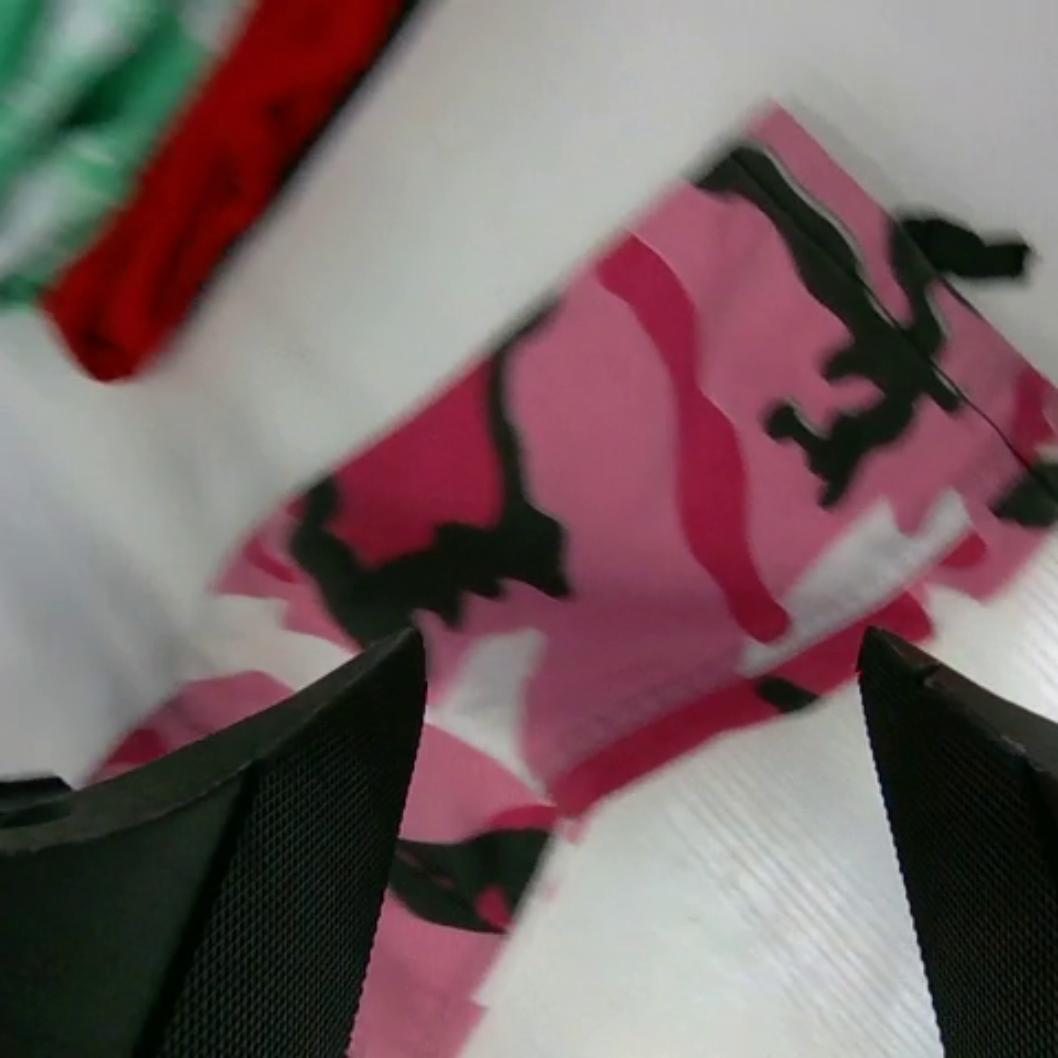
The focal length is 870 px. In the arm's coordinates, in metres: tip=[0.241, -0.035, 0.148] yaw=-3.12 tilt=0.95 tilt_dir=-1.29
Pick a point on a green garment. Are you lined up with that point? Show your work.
Green garment: pixel (14, 89)
Spot straight below the gripper: (787, 609)
Gap right in the picture ~ -0.246 m
Gap up in the picture ~ 0.178 m
Picture right, in the arm's axes = (cos(yaw), sin(yaw)) = (cos(-3.12), sin(-3.12)) = (-1.000, -0.022)
Picture up, in the arm's axes = (-sin(yaw), cos(yaw)) = (0.022, -1.000)
Move = gap right * picture right + gap up * picture up = -0.246 * (-1.000, -0.022) + 0.178 * (0.022, -1.000) = (0.250, -0.173) m
New position = tip + move = (0.241, -0.035) + (0.250, -0.173) = (0.491, -0.208) m
Distance to move = sqrt(0.250**2 + (-0.173)**2) = 0.304 m
Lined up (within 0.02 m)? 0.304 >= 0.02, so no
